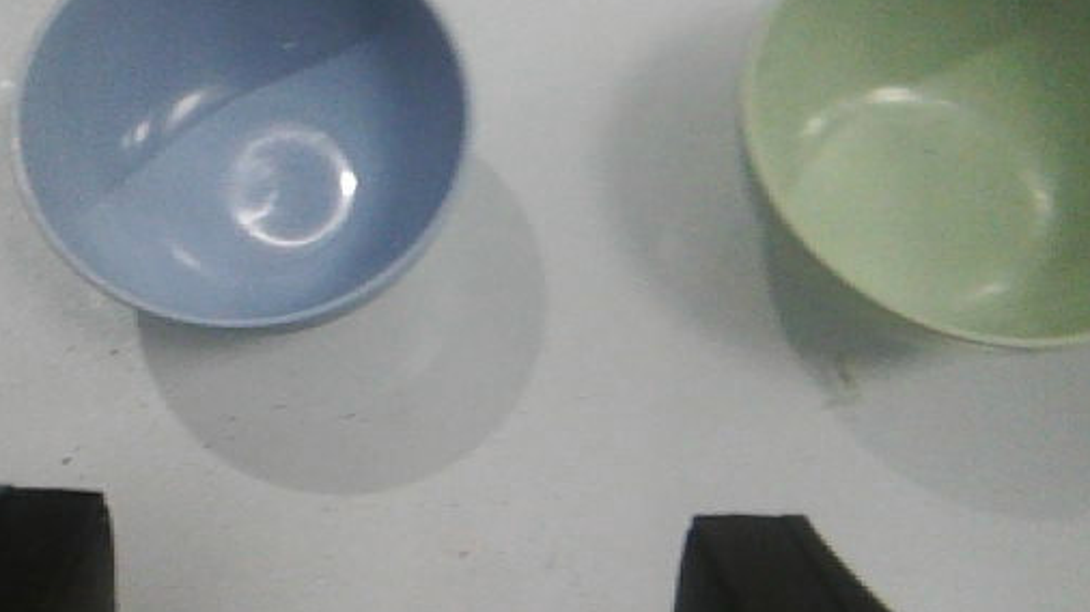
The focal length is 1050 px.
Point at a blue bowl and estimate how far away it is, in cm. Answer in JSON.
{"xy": [242, 119], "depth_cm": 36.7}
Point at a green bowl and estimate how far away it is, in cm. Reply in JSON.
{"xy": [920, 72], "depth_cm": 35.4}
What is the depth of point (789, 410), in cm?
33.4
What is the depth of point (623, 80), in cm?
37.3
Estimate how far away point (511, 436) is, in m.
0.334
